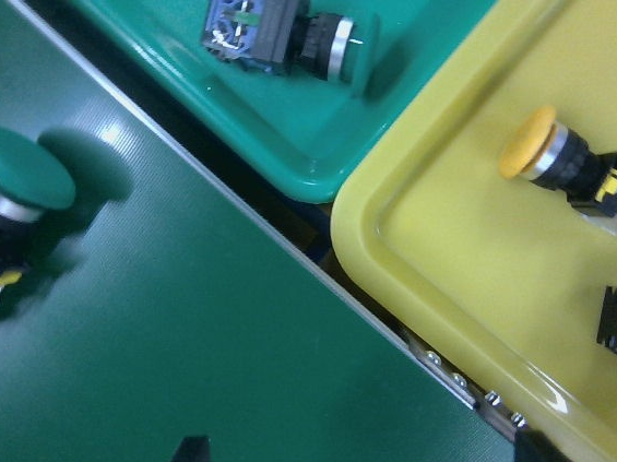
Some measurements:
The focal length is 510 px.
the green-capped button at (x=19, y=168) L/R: left
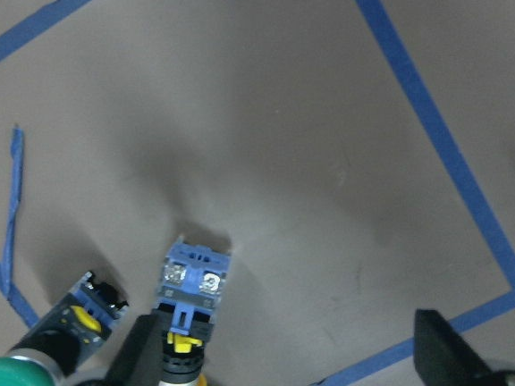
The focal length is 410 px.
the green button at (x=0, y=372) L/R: left
